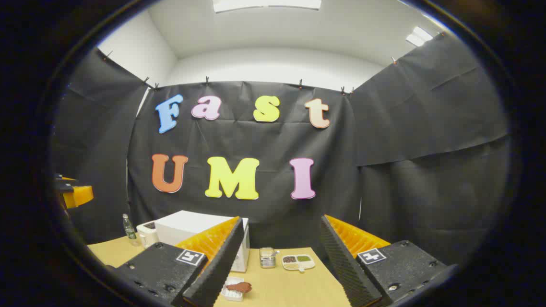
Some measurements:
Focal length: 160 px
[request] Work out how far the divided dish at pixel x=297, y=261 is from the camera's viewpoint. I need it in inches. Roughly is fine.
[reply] 24 in
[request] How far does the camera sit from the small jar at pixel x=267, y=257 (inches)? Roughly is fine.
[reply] 24 in
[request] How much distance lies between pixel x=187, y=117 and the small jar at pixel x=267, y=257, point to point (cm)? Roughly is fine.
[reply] 114 cm
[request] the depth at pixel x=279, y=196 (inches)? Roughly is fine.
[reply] 38 in
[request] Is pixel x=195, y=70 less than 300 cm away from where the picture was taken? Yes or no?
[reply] yes
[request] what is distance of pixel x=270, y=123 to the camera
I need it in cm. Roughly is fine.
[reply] 108 cm
